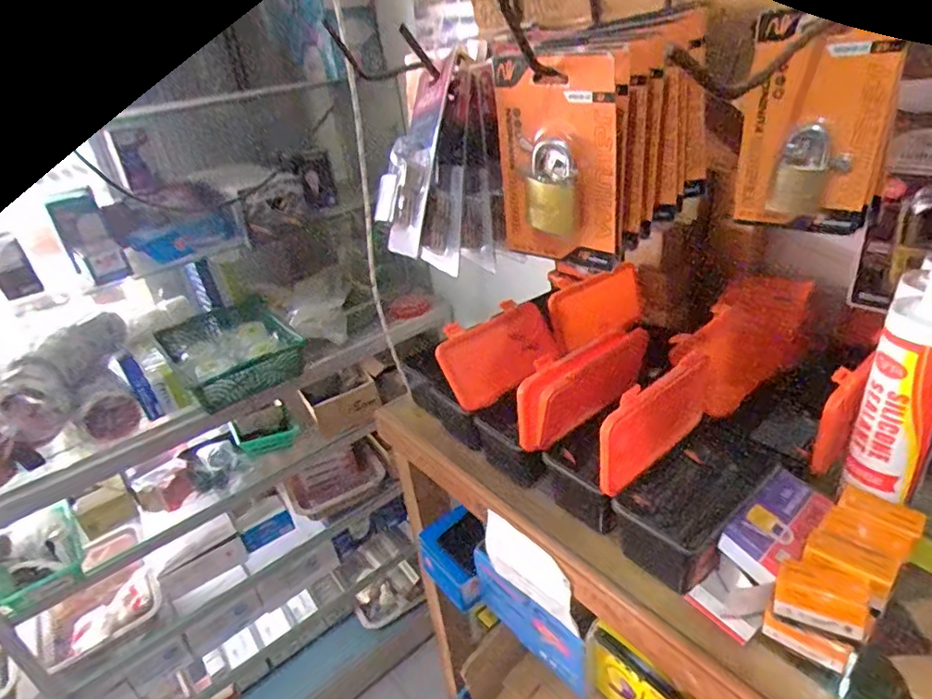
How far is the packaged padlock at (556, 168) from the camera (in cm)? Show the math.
Opposite edges: (556, 55), (561, 259)
Physical size: about 10.5 cm
Size in the image = sqrt((561 - 556)^2 + (259 - 55)^2) = 204 px
Focal length: about 550 px
Distance from the camera = focal length * physical size / size in the image = 550 * 10.5 / 204 = 28.3 cm
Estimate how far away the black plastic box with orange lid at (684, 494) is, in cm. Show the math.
Opposite edges: (732, 423), (625, 556)
Physical size: about 14.7 cm
Size in the image = sqrt((732 - 625)^2 + (556 - 423)^2) = 171 px
Distance from the camera = focal length * physical size / size in the image = 550 * 14.7 / 171 = 47.3 cm
